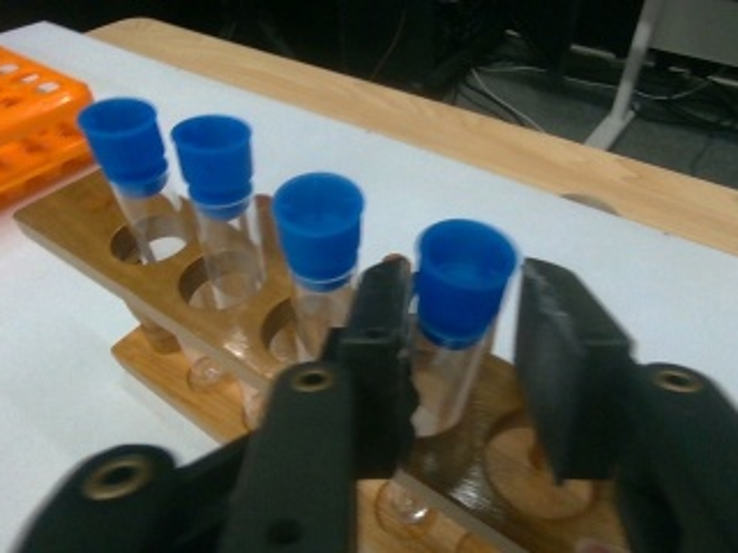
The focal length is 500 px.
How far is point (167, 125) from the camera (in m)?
0.356
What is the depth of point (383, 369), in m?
0.071
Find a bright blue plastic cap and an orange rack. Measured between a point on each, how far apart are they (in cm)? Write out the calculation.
Bright blue plastic cap: at (467, 254), depth ≈ 7.2 cm
Orange rack: at (5, 144), depth ≈ 26.9 cm
Difference in the image plane ≈ 23.8 cm
Depth difference = 26.9 - 7.2 = 19.7 cm
Straight-line distance = sqrt(difference in the image plane^2 + depth difference^2) = sqrt(23.8^2 + 19.7^2) = 30.9 cm
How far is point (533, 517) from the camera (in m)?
0.090
